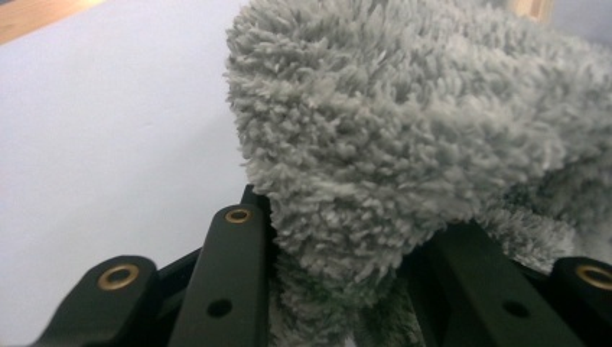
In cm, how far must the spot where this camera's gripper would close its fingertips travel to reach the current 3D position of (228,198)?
13.5

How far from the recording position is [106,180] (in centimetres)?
23.0

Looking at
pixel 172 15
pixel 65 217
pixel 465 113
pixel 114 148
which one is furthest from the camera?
pixel 172 15

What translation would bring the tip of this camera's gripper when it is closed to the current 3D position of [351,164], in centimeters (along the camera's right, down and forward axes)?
(0.0, -0.4, -4.3)

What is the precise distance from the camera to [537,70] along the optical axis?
67 mm

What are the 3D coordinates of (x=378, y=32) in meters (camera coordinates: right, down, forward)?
(0.016, -0.032, 0.071)

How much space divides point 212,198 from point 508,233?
184mm

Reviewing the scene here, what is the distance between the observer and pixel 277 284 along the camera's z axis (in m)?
0.08

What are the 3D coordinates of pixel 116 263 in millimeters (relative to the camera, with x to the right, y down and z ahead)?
(-39, 19, 65)

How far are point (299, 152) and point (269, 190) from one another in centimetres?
1.1

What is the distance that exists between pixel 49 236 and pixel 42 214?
0.061 feet

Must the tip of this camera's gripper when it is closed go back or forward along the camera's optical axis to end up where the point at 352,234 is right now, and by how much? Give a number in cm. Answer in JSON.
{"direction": "back", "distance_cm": 4.3}

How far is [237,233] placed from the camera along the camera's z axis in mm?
73

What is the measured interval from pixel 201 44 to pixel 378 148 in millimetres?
285

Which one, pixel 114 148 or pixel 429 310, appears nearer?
pixel 429 310

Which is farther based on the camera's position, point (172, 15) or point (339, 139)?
point (172, 15)

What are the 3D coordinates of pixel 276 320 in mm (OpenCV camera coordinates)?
(-8, 39, 83)

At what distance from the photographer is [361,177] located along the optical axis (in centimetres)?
6.8

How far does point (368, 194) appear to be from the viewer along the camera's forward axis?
0.07 m

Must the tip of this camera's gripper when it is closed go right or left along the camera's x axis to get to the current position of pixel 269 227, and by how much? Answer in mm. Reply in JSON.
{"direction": "left", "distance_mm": 19}

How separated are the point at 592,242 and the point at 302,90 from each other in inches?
3.93

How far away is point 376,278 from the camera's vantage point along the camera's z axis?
7.4cm

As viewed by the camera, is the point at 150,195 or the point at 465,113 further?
the point at 150,195

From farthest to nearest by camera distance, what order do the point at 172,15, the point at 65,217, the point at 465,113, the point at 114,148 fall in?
1. the point at 172,15
2. the point at 114,148
3. the point at 65,217
4. the point at 465,113

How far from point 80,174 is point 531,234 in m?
0.28

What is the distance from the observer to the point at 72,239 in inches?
8.24

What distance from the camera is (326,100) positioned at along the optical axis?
68 millimetres
